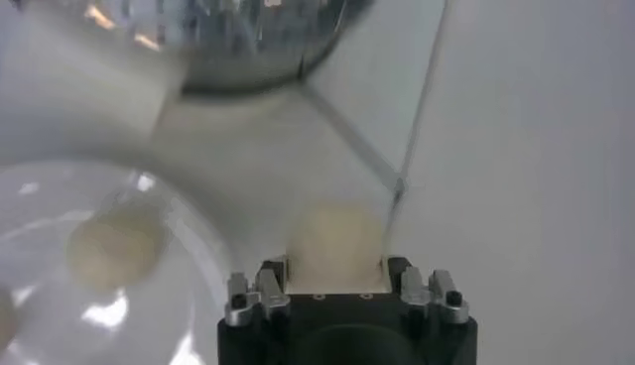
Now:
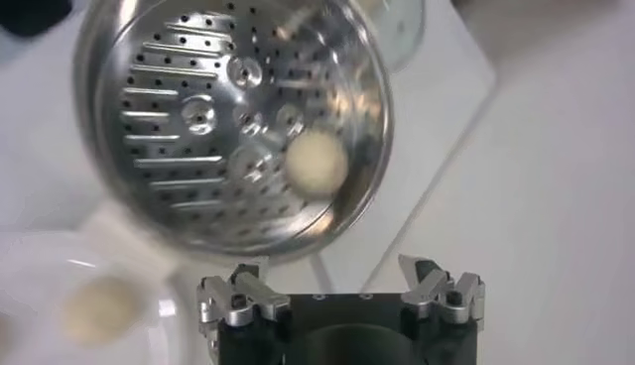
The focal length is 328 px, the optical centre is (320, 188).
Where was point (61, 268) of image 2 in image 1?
[47, 214]
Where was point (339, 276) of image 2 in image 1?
[376, 151]
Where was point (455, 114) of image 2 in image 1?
out of view
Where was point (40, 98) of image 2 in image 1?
out of view
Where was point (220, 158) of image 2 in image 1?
out of view
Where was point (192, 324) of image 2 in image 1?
[231, 244]
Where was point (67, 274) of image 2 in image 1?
[59, 219]
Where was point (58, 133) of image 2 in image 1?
out of view
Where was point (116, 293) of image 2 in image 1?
[127, 228]
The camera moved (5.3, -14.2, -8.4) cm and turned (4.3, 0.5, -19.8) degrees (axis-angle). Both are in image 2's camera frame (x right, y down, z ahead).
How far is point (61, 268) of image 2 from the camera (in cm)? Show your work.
Same point in image 1: (47, 214)
Lens distortion: small
Corrected for the turn = (47, 214) rotated by (-4.3, -0.5, 19.8) degrees = (46, 143)
Disparity in y = 143 - 268 = -125 px
Pixels from centre = 143 - 188 = -45 px
Depth = (focal length · move down - pixels from centre · move ahead) / disparity = (328 · (-14.2) - (-45) · (-8.4)) / (-125) = (-4657.6 - 378) / (-125) = -5035.6 / (-125) = 40.3 cm
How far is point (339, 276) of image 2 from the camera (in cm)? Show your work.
Same point in image 1: (376, 151)
Lens distortion: small
Corrected for the turn = (376, 151) rotated by (-4.3, -0.5, 19.8) degrees = (378, 196)
Disparity in y = 196 - 276 = -80 px
Pixels from centre = 196 - 188 = 8 px
Depth = (focal length · move down - pixels from centre · move ahead) / disparity = (328 · (-14.2) - 8 · (-8.4)) / (-80) = (-4657.6 - (-67.2)) / (-80) = -4590.4 / (-80) = 57.4 cm
